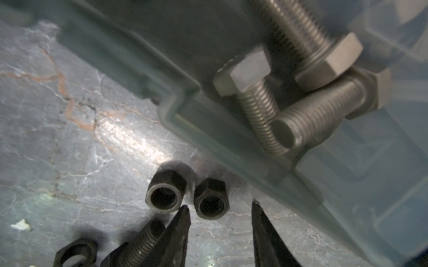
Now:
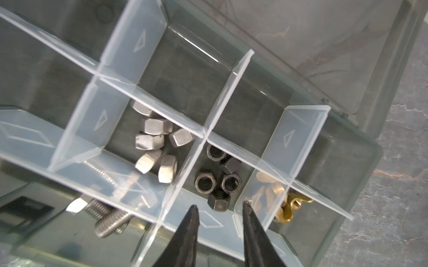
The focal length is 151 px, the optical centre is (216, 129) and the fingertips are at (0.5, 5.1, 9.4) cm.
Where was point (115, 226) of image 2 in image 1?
[322, 125]
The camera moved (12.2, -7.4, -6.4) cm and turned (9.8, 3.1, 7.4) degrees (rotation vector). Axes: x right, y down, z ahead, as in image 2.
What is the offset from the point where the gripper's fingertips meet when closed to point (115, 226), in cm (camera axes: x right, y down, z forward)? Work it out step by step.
Same point in image 1: (322, 125)
Lens distortion: small
Without the rotation = (322, 125) rotated by (-9.8, -3.1, -7.4) degrees = (311, 138)
Parallax in x = 311 - 115 = 196 px
Pixels from centre = 311 - 216 = 95 px
Depth = (focal length * move right - pixels from centre * move ahead) / parallax = (151 * 12.2 - 95 * (-6.4)) / 196 = (1842.2 - (-608)) / 196 = 2450.2 / 196 = 12.5 cm
Right of the camera ≈ -8.4 cm
Down from the camera ≈ 7.5 cm
From the fingertips = (right, down, depth) - fingertips = (-8.4, 7.5, 12.5) - (0.5, 5.1, 9.4) = (-8.9, 2.4, 3.1) cm
If I closed now, would that point be between the fingertips? no
